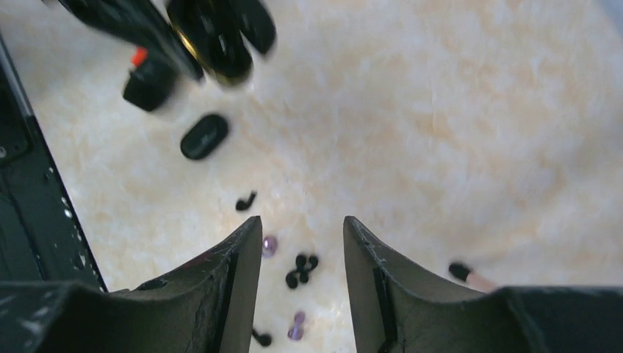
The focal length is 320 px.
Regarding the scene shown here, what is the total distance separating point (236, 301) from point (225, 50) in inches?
4.59

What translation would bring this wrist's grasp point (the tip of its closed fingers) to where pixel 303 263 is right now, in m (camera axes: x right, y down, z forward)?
(-0.006, 0.079, 0.223)

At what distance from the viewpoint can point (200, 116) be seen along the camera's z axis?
406 mm

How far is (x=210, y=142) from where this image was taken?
1.248 ft

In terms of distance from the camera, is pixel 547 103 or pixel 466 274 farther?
pixel 547 103

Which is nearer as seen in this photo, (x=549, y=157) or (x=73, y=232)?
(x=549, y=157)

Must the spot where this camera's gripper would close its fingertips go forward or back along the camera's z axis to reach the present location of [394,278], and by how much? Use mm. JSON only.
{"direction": "back", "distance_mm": 71}

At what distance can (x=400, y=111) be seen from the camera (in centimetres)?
39.0

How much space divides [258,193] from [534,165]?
333mm

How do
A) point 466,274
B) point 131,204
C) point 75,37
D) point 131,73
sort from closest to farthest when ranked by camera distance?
point 466,274 → point 131,73 → point 131,204 → point 75,37

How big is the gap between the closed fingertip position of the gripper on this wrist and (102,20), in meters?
0.162

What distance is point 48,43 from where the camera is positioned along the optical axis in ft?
1.410

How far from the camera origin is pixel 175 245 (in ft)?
1.289

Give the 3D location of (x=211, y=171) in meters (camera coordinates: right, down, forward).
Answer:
(-0.126, -0.009, 0.398)

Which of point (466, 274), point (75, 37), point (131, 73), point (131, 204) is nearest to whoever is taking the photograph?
point (466, 274)

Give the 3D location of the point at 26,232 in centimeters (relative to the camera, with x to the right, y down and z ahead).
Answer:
(-36.6, 6.9, 40.3)

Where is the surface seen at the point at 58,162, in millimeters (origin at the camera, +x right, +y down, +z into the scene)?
(-333, -21, 412)

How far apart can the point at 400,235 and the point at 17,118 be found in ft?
1.708

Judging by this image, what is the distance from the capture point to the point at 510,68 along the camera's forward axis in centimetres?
38.6

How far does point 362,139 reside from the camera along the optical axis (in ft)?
1.278

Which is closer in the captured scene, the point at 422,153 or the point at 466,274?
the point at 466,274

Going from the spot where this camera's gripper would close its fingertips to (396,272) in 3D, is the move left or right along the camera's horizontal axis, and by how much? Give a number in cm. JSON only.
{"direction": "right", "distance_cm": 2.6}

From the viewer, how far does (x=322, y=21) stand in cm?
40.7

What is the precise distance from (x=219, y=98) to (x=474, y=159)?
1.066 feet

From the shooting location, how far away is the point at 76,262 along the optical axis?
39.7 cm

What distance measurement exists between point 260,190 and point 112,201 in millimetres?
193
